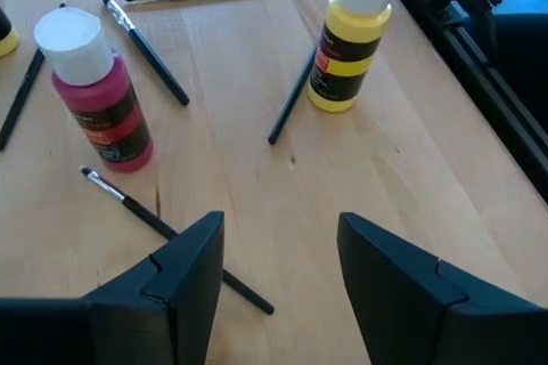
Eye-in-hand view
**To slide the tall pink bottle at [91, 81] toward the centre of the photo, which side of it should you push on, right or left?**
left

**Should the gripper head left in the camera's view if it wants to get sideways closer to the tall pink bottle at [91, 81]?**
yes

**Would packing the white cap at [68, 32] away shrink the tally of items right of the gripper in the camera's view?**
no

